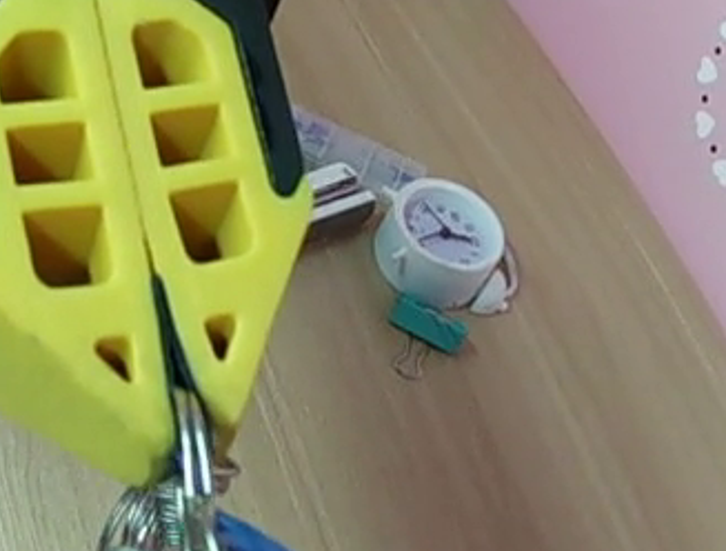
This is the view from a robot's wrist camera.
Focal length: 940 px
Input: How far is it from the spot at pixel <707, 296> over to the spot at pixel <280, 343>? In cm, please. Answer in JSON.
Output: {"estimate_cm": 40.8}
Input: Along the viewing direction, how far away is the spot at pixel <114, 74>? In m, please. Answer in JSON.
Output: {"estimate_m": 0.118}
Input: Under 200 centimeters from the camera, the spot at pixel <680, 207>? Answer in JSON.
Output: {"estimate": true}
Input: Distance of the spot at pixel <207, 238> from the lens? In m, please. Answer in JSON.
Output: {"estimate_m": 0.127}
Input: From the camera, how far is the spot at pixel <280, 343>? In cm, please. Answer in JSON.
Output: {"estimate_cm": 60.2}
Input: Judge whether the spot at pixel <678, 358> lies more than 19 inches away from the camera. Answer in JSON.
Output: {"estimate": true}
